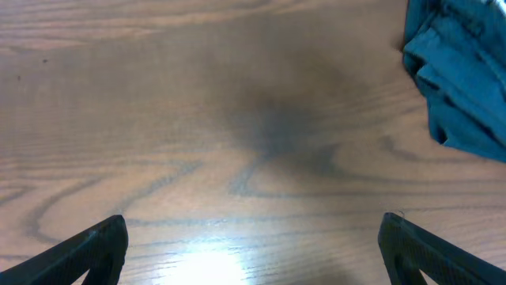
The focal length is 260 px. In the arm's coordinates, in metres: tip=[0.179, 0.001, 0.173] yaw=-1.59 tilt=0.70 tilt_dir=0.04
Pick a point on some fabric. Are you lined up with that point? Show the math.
Fabric: pixel (455, 28)
Spot straight below the gripper: (259, 220)
Offset right in the picture: about 0.208 m
Offset up in the picture: about 0.197 m
Picture right, in the arm's axes = (cos(yaw), sin(yaw)) = (cos(-1.59), sin(-1.59)) = (-0.019, -1.000)
Picture up, in the arm's axes = (-sin(yaw), cos(yaw)) = (1.000, -0.019)
Move = offset right * picture right + offset up * picture up = 0.208 * (-0.019, -1.000) + 0.197 * (1.000, -0.019) = (0.193, -0.212) m
Goal = tip + move = (0.179, 0.001) + (0.193, -0.212) = (0.372, -0.211) m
Distance to move = sqrt(0.193^2 + (-0.212)^2) = 0.287 m
Lined up (within 0.02 m)? 0.287 >= 0.02, so no
